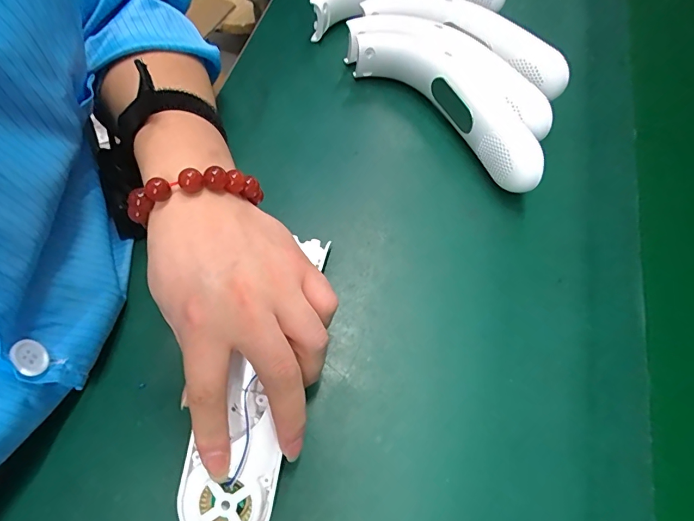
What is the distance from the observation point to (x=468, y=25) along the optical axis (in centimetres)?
37.7

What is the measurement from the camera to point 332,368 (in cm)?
27.9

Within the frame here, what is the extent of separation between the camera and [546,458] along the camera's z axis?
0.866 feet

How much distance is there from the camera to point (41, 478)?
0.239 metres

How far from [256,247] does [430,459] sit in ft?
0.569

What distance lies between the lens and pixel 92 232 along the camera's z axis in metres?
0.267

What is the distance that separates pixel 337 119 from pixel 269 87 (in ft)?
0.248

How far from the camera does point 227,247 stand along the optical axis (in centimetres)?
22.4

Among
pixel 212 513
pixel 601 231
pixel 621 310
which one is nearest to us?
pixel 212 513

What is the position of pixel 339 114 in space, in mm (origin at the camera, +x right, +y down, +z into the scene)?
(-8, -140, 391)

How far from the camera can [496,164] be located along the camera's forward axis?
33.5 cm

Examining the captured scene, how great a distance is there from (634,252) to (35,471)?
0.446 metres

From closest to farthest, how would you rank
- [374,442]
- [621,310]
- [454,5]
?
[374,442] → [621,310] → [454,5]

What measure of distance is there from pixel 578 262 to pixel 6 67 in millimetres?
381

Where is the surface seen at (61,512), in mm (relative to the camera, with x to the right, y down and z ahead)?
(-167, 147, 233)

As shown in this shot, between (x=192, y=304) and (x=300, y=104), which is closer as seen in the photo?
(x=192, y=304)

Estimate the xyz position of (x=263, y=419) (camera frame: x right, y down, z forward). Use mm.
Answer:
(-48, 91, 232)

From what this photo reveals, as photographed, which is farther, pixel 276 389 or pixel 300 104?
pixel 300 104

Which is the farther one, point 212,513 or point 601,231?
point 601,231

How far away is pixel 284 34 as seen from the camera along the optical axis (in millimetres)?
429

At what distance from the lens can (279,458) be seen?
0.749 ft

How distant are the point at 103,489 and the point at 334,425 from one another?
5.65 inches

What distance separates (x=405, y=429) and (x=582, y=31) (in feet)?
1.535
